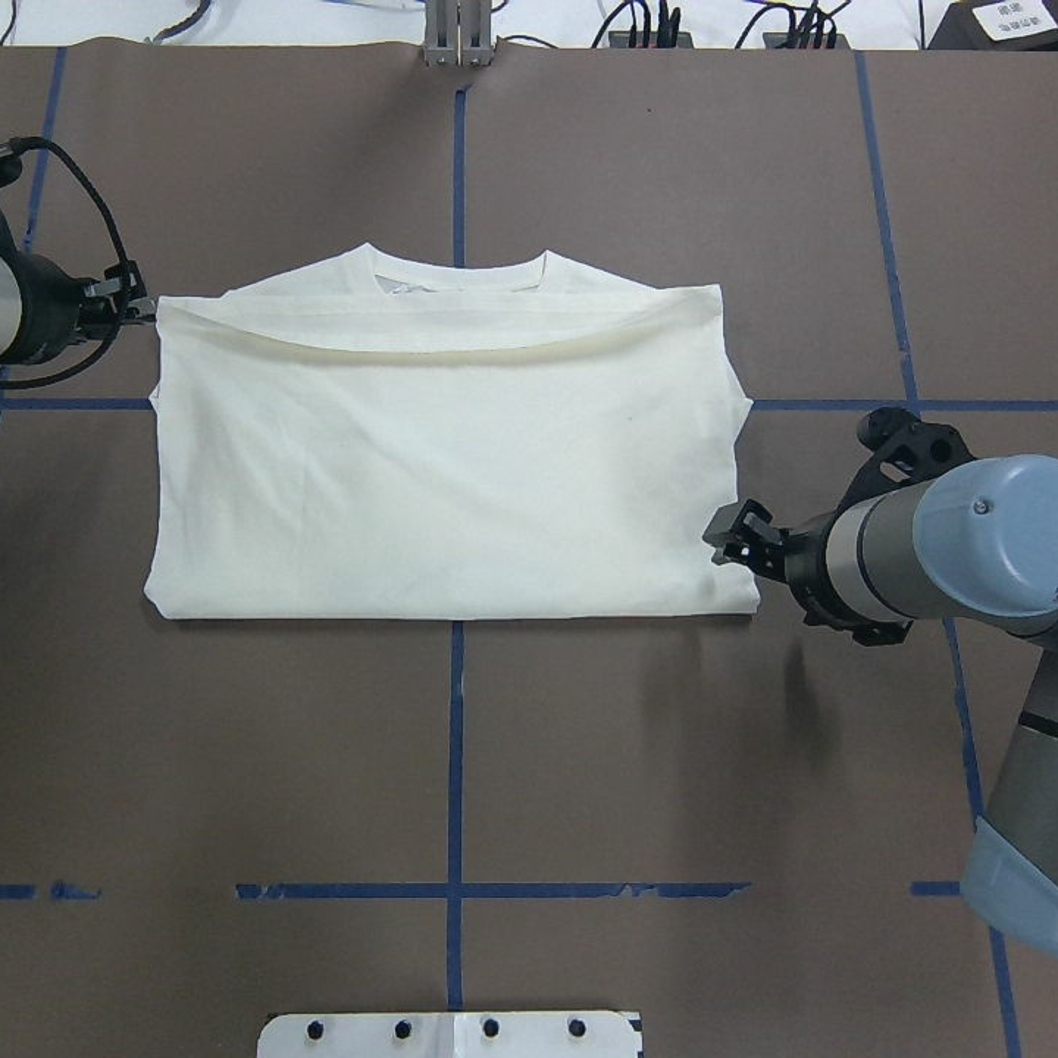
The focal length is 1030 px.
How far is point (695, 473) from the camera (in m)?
0.853
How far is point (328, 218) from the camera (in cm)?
97.1
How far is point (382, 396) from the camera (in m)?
0.895
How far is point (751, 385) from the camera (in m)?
0.904
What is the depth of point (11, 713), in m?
0.798
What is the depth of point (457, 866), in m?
0.761
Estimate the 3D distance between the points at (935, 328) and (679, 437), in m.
0.276
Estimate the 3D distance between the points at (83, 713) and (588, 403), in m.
0.484
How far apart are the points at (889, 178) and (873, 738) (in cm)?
54.0
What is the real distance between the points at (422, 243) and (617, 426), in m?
0.259
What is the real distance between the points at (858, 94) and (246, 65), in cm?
61.3
